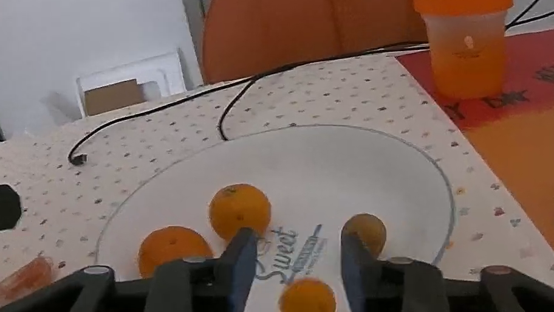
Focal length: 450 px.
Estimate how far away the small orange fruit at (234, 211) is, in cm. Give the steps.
Physical size ~ 3.7 cm
Opposite edges: (209, 216), (270, 206)
Size in the image = sqrt((270 - 209)**2 + (216 - 206)**2) = 62 px
Distance from the camera = focal length * physical size / size in the image = 450 * 3.7 / 62 = 26.9 cm
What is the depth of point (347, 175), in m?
0.304
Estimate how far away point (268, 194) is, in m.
0.313
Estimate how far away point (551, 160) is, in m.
0.303
